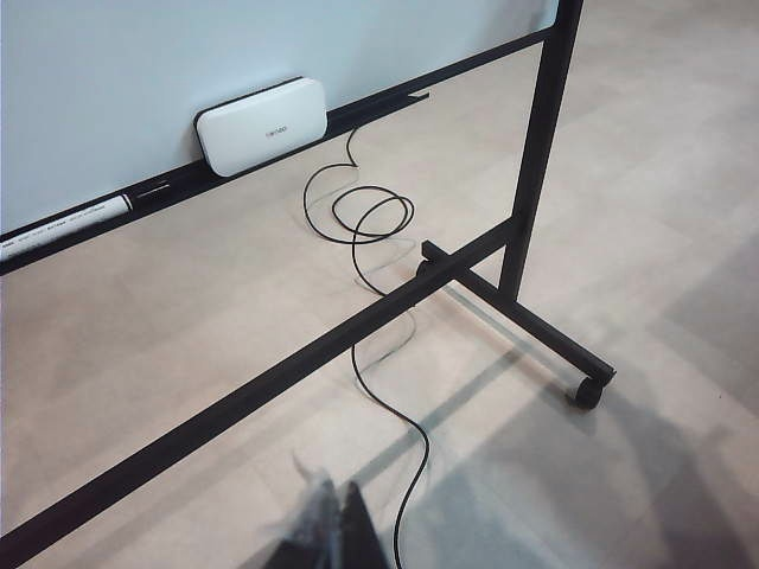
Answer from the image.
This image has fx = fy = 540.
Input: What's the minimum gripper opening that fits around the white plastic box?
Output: about 6 centimeters
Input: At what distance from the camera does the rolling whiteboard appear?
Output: about 42 centimeters
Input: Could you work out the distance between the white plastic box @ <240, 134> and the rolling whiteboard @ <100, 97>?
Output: about 11 centimeters
